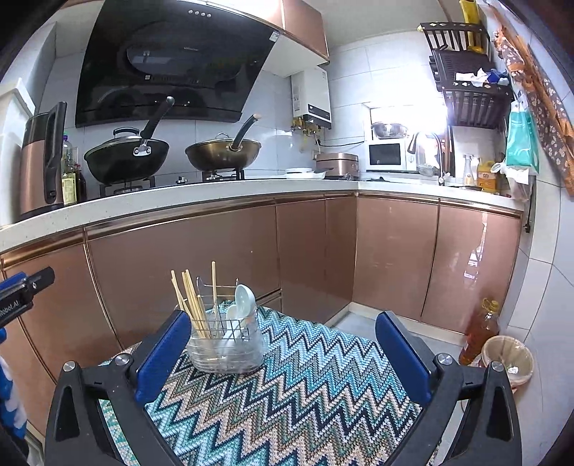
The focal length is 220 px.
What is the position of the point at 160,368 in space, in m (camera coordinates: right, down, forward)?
(-0.055, 0.053, 0.076)

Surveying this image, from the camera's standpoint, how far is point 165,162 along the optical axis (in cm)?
91.8

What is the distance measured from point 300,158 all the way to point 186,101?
98.2 centimetres

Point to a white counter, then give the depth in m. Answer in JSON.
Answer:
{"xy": [215, 194], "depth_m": 0.550}

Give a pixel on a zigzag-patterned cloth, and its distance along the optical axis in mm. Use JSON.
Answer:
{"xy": [305, 387], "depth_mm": 332}

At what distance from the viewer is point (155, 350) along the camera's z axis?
77mm

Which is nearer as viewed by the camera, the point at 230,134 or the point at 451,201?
the point at 451,201

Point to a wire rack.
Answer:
(226, 344)

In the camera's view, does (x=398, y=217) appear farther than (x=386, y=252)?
No

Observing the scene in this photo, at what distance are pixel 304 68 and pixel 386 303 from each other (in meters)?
1.648

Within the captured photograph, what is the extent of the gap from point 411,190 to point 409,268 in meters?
0.395

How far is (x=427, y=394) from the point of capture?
57mm

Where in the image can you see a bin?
(509, 358)

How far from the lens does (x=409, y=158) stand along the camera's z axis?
4.207 feet

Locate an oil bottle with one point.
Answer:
(481, 333)

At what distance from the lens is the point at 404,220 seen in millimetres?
977

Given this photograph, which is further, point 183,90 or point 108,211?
point 183,90

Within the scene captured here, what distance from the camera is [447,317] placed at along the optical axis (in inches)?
35.02

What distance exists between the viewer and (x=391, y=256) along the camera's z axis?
1073 millimetres

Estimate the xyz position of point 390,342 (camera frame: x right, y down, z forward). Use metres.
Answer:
(0.054, 0.047, 0.095)

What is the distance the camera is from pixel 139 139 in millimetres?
491

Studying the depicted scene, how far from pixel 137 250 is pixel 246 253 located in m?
0.328
